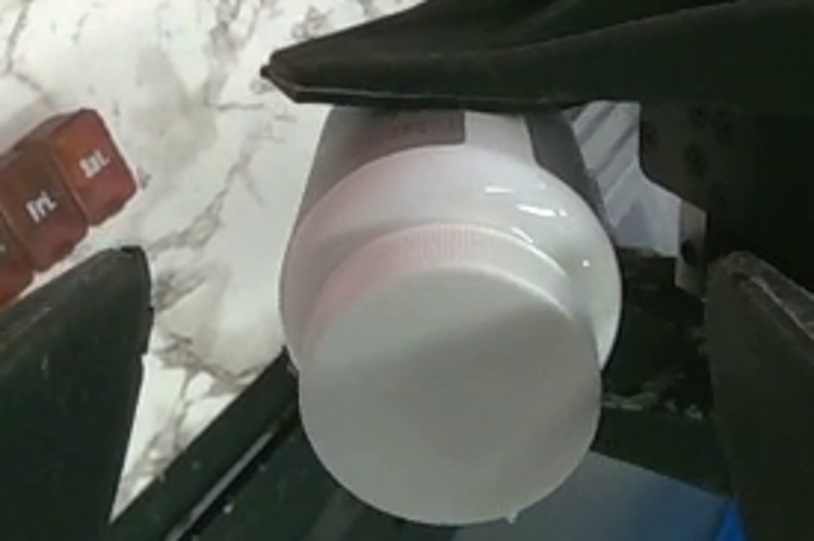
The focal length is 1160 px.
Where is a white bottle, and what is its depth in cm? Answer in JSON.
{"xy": [448, 273], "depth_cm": 14.2}
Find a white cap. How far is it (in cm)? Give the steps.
Position in the image: (448, 353)
Edge pixels: (300, 375), (599, 375)
Apparent size = 599 − 300 = 299 px
Actual size ≈ 3.8 cm
Distance from the camera = focal length × actual size ÷ apparent size = 1160 × 3.8 ÷ 299 = 14.7 cm
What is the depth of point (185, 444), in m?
0.485
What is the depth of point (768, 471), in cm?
11.6
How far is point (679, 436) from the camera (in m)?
0.193
